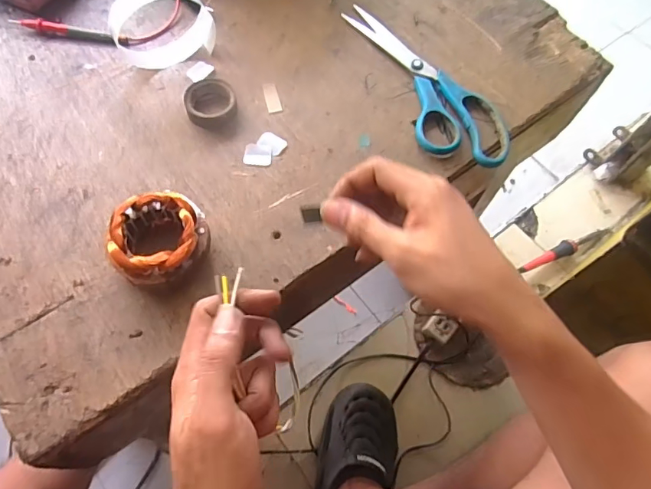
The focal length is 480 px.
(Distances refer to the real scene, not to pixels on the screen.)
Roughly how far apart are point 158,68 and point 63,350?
0.920 ft

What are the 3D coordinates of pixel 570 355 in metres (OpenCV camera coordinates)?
(0.141, 0.063, 0.291)

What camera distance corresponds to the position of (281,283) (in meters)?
0.379

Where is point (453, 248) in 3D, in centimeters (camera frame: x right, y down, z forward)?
(7.6, 0.1, 29.2)

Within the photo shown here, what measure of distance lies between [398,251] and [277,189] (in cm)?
15.3

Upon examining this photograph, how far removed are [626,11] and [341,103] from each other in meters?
1.818

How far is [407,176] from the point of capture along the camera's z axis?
1.029 ft

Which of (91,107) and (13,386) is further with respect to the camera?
(91,107)

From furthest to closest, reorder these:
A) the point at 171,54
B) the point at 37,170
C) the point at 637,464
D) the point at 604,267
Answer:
the point at 604,267 > the point at 171,54 > the point at 37,170 > the point at 637,464

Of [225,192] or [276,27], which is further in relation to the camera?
[276,27]

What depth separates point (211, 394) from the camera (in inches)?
9.95

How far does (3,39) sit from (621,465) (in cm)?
62.9

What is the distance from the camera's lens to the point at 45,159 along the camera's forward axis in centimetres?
41.2

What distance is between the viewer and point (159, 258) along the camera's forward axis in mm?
338

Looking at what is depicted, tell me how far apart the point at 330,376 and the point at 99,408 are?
0.539 m

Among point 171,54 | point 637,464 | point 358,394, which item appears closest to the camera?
point 637,464

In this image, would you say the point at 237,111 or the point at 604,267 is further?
the point at 604,267

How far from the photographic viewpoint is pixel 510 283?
291 mm

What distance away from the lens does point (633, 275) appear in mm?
617

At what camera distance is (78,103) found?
442 mm

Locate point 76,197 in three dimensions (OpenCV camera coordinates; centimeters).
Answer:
(-21.5, -4.1, 39.9)

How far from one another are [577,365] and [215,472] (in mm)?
212

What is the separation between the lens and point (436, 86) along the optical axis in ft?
1.540
